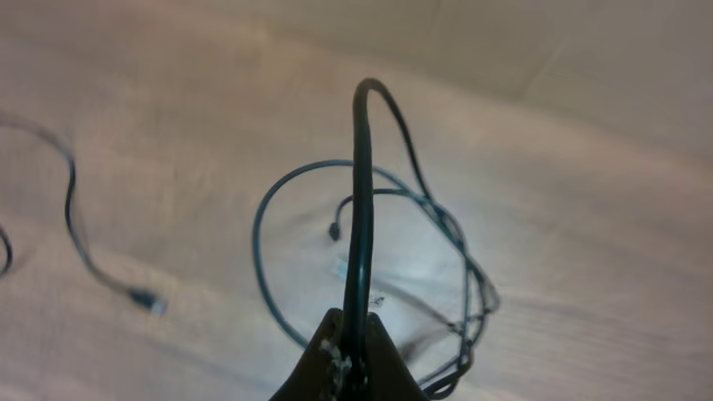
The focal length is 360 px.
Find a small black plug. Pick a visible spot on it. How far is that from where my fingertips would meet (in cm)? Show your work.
Where the fingertips would meet: at (354, 329), depth ≈ 9.5 cm
Small black plug: at (145, 299), depth ≈ 41.2 cm
Ahead = object depth − fingertip depth = 41.2 − 9.5 = 31.7 cm
Right of the fingertips ≈ -24.3 cm
Down from the fingertips ≈ 7.9 cm
Distance = √(ahead² + right² + down²) = √(31.7² + (-24.3)² + 7.9²) = 40.7 cm
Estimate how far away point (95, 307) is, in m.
0.41
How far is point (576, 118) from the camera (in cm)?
50.6
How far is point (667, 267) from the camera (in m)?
0.45
